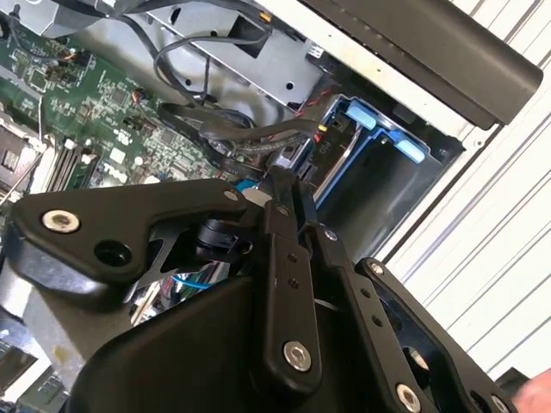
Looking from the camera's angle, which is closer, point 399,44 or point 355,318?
point 355,318

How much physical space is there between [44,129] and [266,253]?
349mm

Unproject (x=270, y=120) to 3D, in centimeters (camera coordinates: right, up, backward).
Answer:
(-0.3, 8.1, -32.7)

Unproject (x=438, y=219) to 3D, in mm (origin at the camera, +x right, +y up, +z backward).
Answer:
(170, -15, -352)

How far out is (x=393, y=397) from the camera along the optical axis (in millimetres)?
65

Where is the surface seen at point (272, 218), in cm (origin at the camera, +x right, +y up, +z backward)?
(-0.1, -0.4, -11.6)

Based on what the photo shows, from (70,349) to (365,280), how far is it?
0.077m

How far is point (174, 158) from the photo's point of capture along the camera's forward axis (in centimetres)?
33.8

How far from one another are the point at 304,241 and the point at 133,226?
0.063m

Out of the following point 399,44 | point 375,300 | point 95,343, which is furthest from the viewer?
point 399,44

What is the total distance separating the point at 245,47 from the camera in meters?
0.228

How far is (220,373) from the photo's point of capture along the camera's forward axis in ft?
0.208

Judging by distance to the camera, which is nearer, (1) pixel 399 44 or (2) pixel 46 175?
(1) pixel 399 44

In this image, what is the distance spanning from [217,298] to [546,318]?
0.444 meters

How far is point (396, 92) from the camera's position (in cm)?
16.3

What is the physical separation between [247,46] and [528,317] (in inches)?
16.04

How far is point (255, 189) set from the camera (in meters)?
0.137

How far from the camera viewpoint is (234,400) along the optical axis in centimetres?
6.0

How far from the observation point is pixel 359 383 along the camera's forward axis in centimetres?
7.2

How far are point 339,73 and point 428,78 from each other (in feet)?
0.153

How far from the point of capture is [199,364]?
6.3 centimetres

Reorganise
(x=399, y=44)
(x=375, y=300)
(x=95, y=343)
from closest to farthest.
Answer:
(x=95, y=343)
(x=375, y=300)
(x=399, y=44)

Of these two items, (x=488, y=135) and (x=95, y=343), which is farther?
(x=488, y=135)
